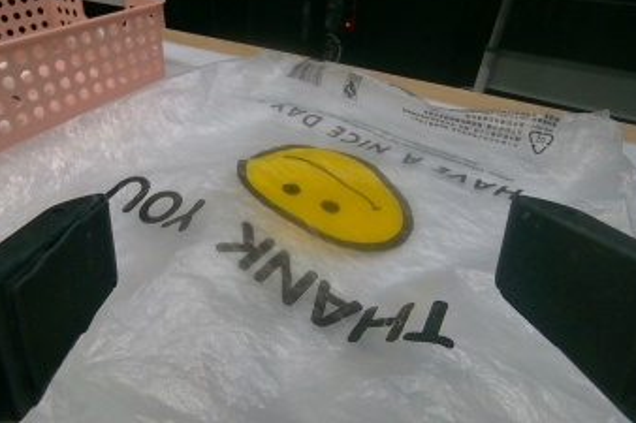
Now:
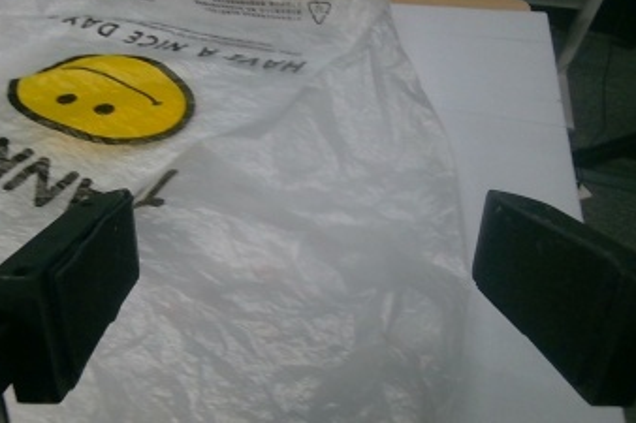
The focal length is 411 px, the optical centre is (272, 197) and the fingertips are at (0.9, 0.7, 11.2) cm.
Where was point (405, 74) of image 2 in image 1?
out of view
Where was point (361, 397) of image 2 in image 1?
out of view
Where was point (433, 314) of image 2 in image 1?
out of view
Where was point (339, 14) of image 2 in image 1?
[561, 147]
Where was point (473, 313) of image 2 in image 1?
out of view
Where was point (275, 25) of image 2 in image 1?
[486, 146]
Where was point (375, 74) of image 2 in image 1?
[631, 226]
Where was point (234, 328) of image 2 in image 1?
out of view
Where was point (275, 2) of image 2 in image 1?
[493, 126]
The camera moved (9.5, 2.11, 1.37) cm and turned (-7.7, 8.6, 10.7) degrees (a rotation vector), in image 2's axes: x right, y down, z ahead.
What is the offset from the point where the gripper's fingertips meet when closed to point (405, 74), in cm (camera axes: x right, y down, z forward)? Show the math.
Match in image 1: out of view, so can't triangulate
Depth: about 23.8 cm
Right of the camera = (x - centre x) * depth / focal length = (405 - 272) * 23.8 / 411 = 7.7 cm
Down from the camera = (y - centre y) * depth / focal length = (74 - 197) * 23.8 / 411 = -7.1 cm
From the fingertips = (right, down, depth) - fingertips = (7.7, -7.1, 23.8) - (0.9, 0.7, 11.2) = (6.8, -7.8, 12.6) cm
Between the fingers? no
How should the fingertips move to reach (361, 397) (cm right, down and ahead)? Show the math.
Match in image 1: out of view, so can't triangulate
Depth: about 13.3 cm
Right of the camera = (x - centre x) * depth / focal length = (361 - 272) * 13.3 / 411 = 2.9 cm
Down from the camera = (y - centre y) * depth / focal length = (397 - 197) * 13.3 / 411 = 6.5 cm
From the fingertips = (right, down, depth) - fingertips = (2.9, 6.5, 13.3) - (0.9, 0.7, 11.2) = (2.0, 5.8, 2.1) cm
Between the fingers? no
